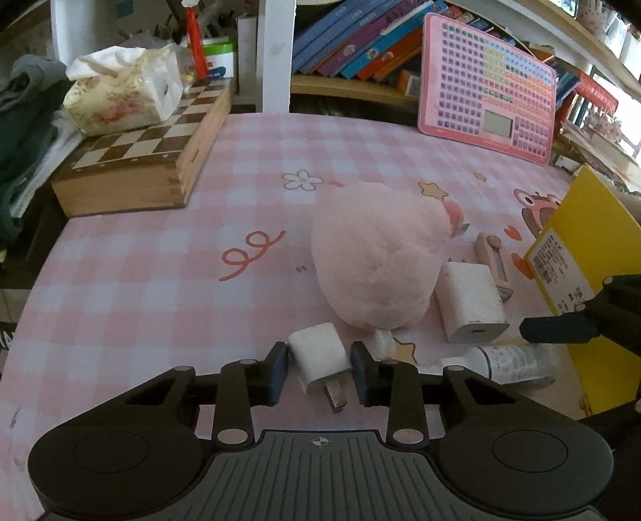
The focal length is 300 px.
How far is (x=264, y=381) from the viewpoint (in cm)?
9.9

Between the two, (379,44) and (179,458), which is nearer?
(179,458)

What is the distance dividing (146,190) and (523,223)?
0.399 metres

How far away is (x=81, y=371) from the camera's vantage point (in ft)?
0.458

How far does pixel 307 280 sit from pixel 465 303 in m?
0.107

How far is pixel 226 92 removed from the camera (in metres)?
0.352

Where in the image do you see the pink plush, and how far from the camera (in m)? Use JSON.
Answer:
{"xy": [376, 260], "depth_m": 0.139}

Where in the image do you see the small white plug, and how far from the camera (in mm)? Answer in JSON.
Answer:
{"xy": [320, 358], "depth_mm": 136}

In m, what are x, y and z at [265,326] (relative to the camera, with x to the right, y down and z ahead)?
(-0.034, 0.031, 0.180)

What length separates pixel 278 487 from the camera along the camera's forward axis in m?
0.045

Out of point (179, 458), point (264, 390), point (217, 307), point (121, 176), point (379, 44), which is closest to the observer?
point (179, 458)

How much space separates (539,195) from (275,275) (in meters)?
0.410

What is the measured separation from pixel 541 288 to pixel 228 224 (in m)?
0.289

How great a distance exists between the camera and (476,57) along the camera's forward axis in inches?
13.51

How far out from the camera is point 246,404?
0.243 feet

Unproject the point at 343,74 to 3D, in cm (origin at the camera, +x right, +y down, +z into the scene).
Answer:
(3.8, -34.2, 42.1)

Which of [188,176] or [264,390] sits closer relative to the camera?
[264,390]

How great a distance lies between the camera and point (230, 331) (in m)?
0.175

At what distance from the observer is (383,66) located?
41.1 cm

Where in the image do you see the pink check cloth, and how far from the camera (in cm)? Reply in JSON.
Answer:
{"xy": [132, 280], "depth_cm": 18.8}
